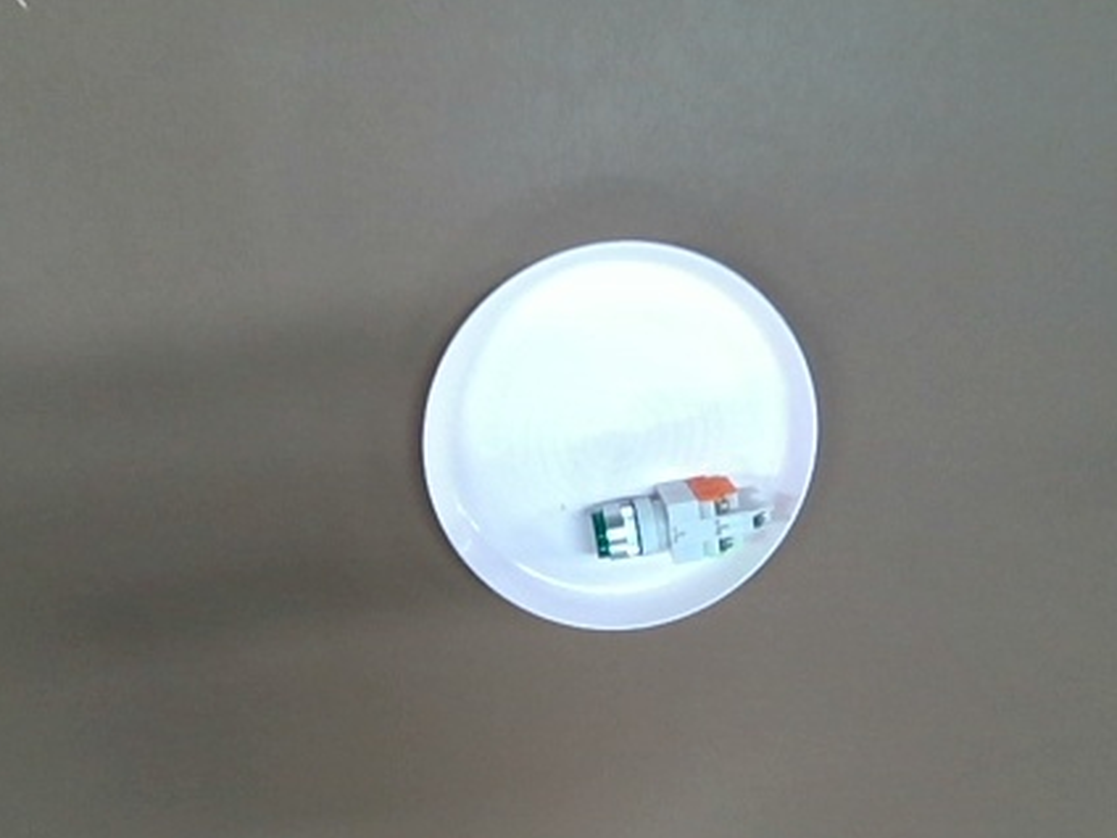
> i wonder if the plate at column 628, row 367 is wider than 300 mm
no
